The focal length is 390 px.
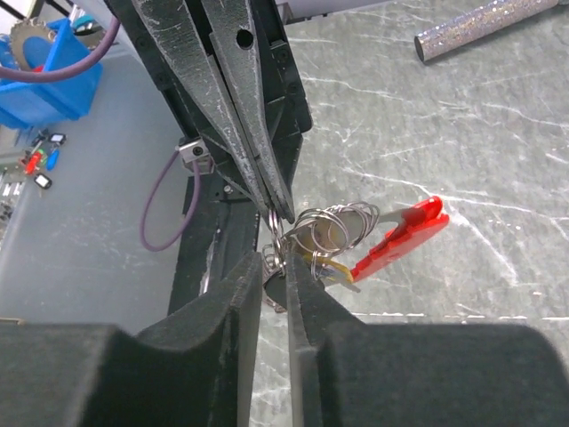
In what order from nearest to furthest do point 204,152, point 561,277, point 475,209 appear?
point 204,152 → point 561,277 → point 475,209

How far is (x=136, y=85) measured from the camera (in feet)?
2.456

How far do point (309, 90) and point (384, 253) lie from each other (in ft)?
1.579

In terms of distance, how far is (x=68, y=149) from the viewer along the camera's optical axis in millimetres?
742

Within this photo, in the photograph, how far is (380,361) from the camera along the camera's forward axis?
1.23 inches

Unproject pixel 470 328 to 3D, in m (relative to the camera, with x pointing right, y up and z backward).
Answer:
(0.016, -0.010, -0.033)

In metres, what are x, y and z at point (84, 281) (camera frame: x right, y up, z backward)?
(-0.313, -0.106, -0.604)

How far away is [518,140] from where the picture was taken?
47.7 centimetres

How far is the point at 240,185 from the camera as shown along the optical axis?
0.637ft

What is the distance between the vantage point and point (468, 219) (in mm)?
459

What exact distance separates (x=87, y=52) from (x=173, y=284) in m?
0.538

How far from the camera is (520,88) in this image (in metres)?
0.502

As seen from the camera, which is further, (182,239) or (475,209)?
(182,239)

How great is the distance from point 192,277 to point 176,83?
390mm

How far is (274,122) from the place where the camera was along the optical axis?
186mm

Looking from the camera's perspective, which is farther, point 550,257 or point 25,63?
point 25,63

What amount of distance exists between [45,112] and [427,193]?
28.18 inches
